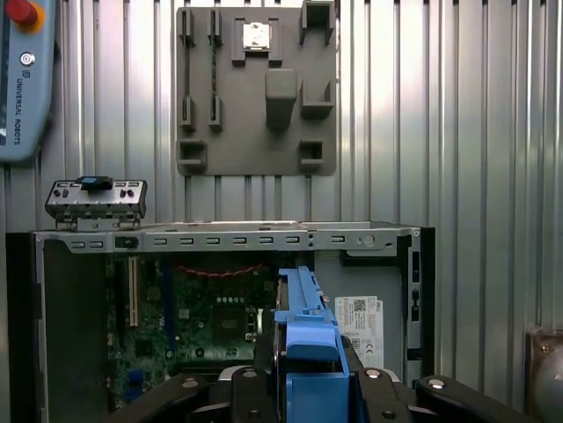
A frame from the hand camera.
In this image, which is closer: the spot at <458, 300> or the spot at <392, 325>? The spot at <392, 325>
In this image, which is closer: the spot at <9, 256> or the spot at <339, 210>? The spot at <9, 256>
how far away is the spot at <275, 19> from the camera in this shot
Answer in centimeters. 44.0 cm
Any idea how far the spot at <458, 300> is from the spot at <339, 210>? Answer in centimeters. 20.6 cm
What's the depth of the spot at <462, 247> in this frame? Answer in centimeters. 46.9 cm
Find the distance between the spot at <279, 263> and the camera. Answer in centimeters. 44.3 cm
Next, the distance between the spot at <275, 19> and the spot at <9, 256>. Answer in centimeters. 38.9 cm
What distance is there between the spot at <462, 247> and the spot at <279, 263>? Answer in centimeters. 25.0 cm
